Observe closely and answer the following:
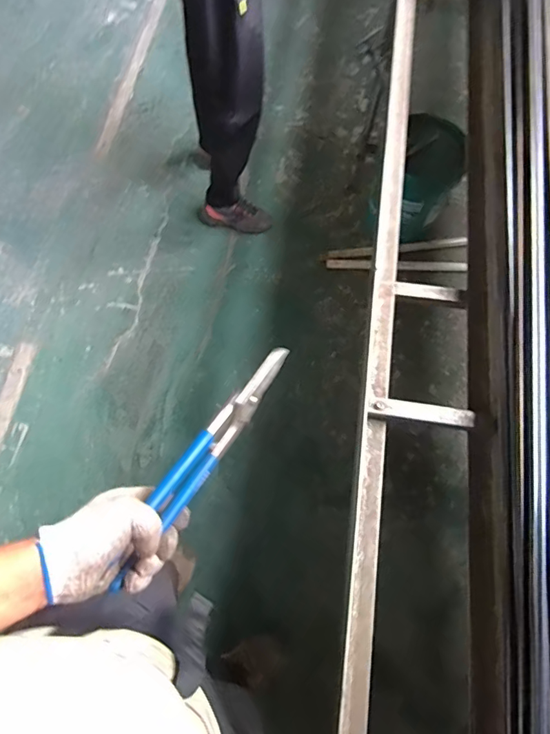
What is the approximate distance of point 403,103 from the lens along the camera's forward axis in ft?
3.216

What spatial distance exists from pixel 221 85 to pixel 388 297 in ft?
3.519

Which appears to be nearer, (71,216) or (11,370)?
(11,370)

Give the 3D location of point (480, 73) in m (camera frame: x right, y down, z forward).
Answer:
(0.450, -0.641, 1.011)

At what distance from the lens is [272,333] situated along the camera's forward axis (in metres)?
1.722

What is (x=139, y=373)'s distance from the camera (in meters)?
1.642

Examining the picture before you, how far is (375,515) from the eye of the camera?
66.4 cm

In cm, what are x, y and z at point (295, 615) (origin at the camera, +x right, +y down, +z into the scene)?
(6.3, 74.1, 137.8)

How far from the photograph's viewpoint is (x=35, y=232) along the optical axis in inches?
73.52

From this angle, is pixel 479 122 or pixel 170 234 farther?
pixel 170 234

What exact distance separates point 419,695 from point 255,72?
191.1cm

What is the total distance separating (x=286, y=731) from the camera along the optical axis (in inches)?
48.55

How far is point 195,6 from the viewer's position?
1.354 metres

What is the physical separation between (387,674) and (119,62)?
2764 millimetres

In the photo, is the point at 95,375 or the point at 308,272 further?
the point at 308,272

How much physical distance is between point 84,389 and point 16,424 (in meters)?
0.243

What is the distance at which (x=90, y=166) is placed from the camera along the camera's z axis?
6.462ft

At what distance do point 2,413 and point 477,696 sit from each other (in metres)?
1.570

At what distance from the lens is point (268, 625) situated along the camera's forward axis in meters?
1.394

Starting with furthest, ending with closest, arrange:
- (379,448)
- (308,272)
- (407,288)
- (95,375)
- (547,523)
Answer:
(308,272) → (95,375) → (407,288) → (379,448) → (547,523)

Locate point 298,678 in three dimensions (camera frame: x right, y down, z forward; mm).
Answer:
(66, 872, 1295)

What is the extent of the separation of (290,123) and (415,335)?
1.144 m

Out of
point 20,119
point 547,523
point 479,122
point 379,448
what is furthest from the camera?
point 20,119
